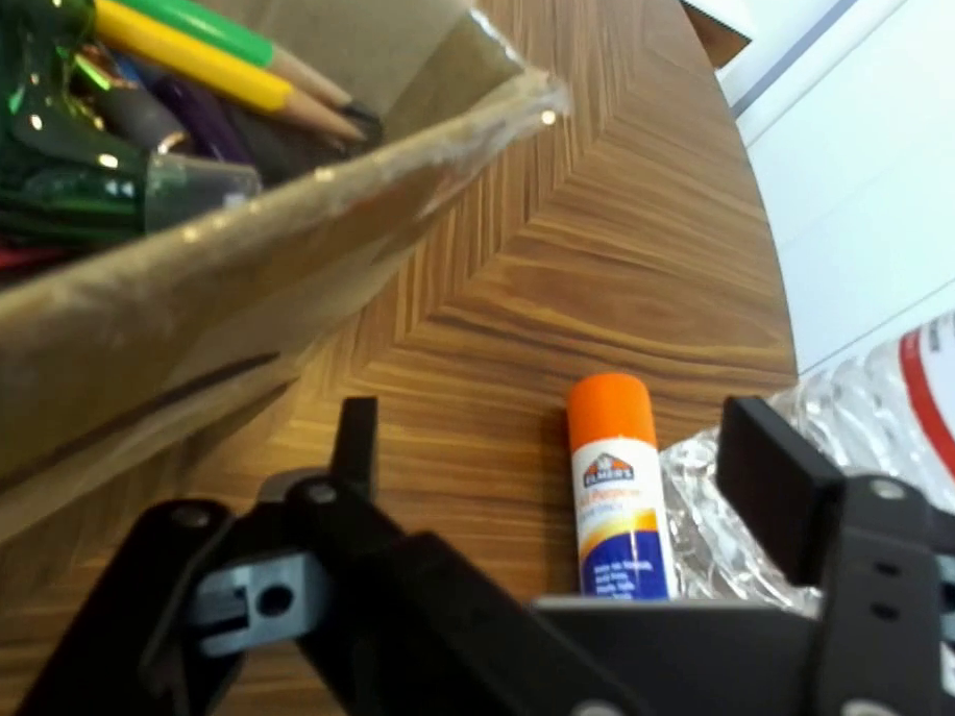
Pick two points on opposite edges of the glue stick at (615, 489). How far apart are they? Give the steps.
Real size ≈ 2.5 cm
Edges: (574, 495), (661, 483)
Apparent size = √((661 − 574)² + (495 − 483)²) = 88 px
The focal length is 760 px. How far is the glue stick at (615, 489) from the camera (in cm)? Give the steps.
Depth = focal length × real size ÷ apparent size = 760 × 2.5 ÷ 88 = 21.6 cm
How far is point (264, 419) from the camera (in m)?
0.19
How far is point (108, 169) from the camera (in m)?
0.12
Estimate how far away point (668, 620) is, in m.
0.09
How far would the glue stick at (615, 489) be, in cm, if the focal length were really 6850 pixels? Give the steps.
Depth = focal length × real size ÷ apparent size = 6850 × 2.5 ÷ 88 = 194.6 cm
